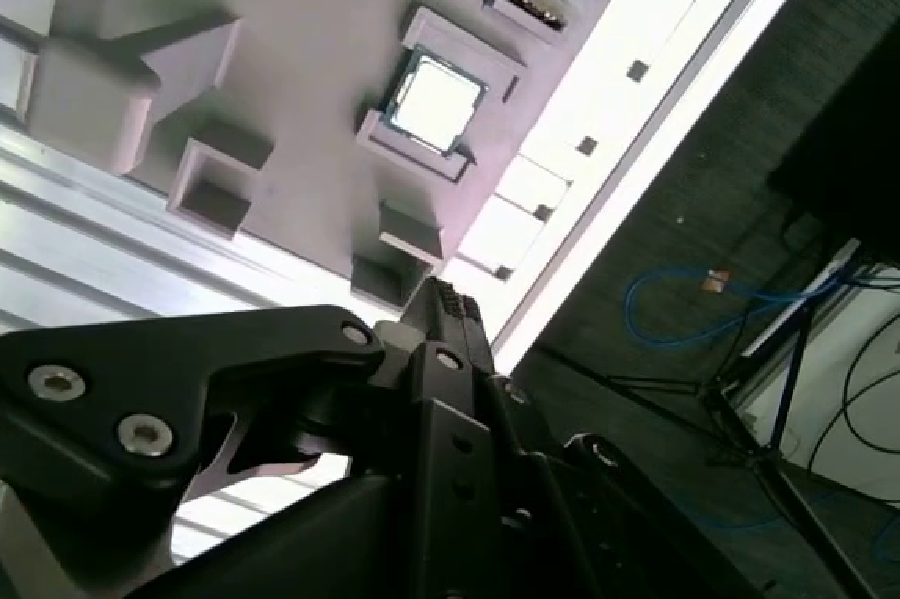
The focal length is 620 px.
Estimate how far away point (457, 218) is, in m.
0.33
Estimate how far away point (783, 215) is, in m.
1.23
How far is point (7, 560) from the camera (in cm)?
7.6
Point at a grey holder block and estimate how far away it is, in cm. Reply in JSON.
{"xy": [101, 99], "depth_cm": 16.3}
